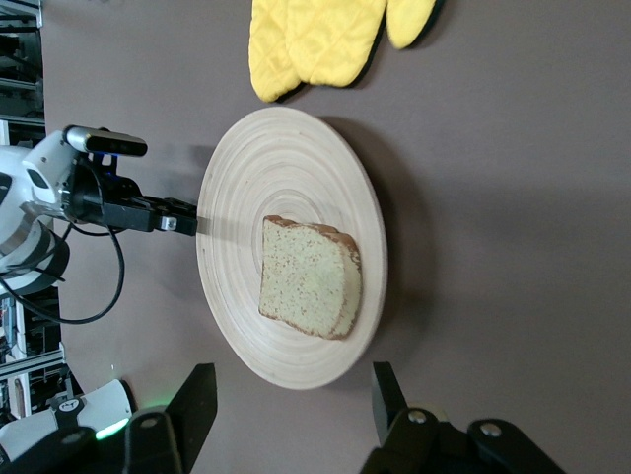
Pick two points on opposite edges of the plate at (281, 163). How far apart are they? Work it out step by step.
Real size ≈ 29.2 cm
Opposite edges: (291, 109), (291, 388)
Size in the image = 388 - 109 = 279 px
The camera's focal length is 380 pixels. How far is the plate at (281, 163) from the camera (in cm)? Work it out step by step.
Depth = focal length × real size / size in the image = 380 × 29.2 / 279 = 39.8 cm
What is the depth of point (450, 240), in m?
0.315
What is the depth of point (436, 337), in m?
0.331
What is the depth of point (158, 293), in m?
0.729
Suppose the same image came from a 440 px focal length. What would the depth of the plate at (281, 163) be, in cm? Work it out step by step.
Depth = focal length × real size / size in the image = 440 × 29.2 / 279 = 46.1 cm
